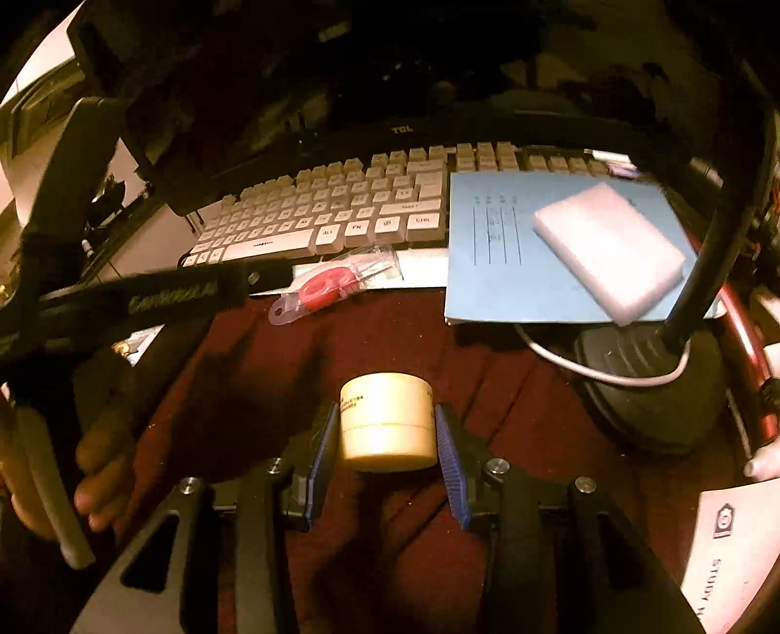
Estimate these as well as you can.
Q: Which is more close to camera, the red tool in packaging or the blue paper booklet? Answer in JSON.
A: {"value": "blue paper booklet"}
